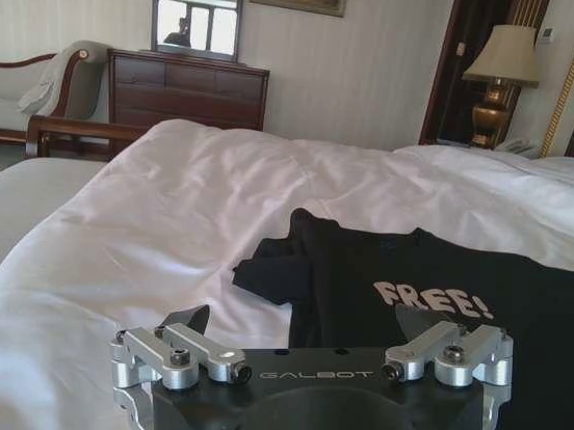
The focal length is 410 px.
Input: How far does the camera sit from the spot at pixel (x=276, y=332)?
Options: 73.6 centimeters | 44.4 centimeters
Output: 44.4 centimeters
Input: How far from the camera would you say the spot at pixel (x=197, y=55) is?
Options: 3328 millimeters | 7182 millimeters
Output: 3328 millimeters
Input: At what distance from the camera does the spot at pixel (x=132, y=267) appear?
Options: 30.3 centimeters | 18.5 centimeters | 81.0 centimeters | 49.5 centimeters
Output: 49.5 centimeters
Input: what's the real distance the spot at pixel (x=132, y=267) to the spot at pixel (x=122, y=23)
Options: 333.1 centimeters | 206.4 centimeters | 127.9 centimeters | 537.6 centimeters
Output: 333.1 centimeters
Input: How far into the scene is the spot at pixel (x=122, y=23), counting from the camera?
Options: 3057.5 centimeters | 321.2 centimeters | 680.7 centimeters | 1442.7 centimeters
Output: 321.2 centimeters
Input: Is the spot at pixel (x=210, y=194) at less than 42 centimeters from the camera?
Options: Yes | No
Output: No
